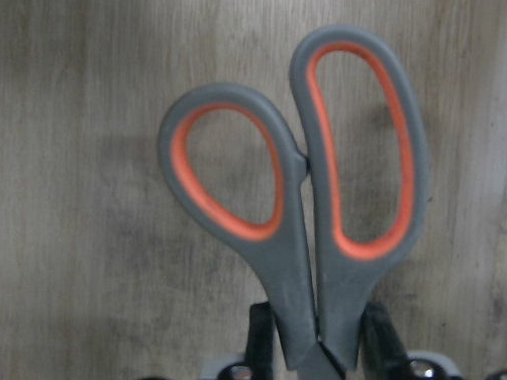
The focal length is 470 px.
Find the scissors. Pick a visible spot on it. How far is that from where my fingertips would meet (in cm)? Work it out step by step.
Where the fingertips would meet: at (317, 333), depth ≈ 16.0 cm
Scissors: at (319, 347), depth ≈ 14.3 cm
Ahead = object depth − fingertip depth = 14.3 − 16.0 = -1.7 cm
Right of the fingertips ≈ -0.1 cm
Down from the fingertips ≈ -0.2 cm
Total distance = √(ahead² + right² + down²) = √((-1.7)² + (-0.1)² + (-0.2)²) = 1.7 cm
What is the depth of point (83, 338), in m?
0.198
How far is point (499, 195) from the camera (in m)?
0.163
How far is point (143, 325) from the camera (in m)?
0.197
